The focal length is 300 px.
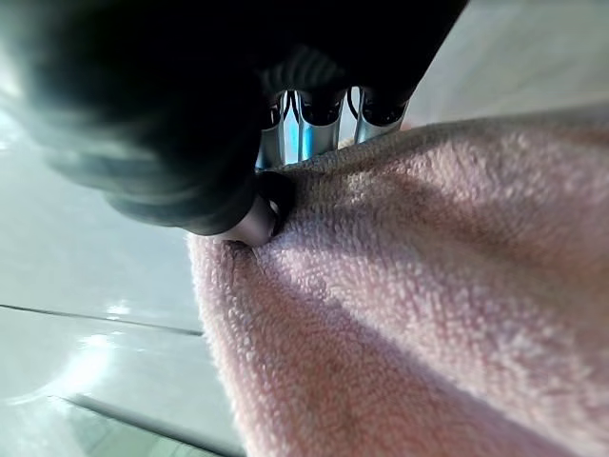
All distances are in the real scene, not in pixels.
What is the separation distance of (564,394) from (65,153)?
0.174 m

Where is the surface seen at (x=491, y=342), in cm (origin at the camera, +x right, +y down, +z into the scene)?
(8.0, 4.0, 11.9)

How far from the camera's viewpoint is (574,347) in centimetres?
11.4

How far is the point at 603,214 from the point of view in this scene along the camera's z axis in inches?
5.38

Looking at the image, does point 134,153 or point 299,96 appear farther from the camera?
point 299,96

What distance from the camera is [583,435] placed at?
108mm

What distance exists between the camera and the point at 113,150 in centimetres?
6.7

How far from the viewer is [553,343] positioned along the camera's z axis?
0.379 ft

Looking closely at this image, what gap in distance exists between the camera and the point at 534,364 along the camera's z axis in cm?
11.5

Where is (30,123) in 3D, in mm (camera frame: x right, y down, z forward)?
(-50, -23, 61)

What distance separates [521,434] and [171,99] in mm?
163

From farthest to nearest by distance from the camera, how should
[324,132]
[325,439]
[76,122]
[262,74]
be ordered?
[324,132]
[325,439]
[262,74]
[76,122]

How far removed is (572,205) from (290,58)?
0.146m

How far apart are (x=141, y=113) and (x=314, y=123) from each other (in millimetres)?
85

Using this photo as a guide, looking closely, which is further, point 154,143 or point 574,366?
point 574,366

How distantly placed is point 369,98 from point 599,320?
0.127 metres

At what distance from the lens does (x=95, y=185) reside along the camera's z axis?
77 mm

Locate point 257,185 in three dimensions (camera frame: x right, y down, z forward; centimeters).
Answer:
(-1.1, -2.0, 10.7)

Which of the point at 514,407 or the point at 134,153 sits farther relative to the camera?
the point at 514,407

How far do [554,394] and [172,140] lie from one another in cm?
15.5

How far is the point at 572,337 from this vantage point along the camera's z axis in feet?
0.378

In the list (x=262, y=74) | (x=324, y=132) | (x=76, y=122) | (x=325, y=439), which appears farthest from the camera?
(x=324, y=132)

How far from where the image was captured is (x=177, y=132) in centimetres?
6.8
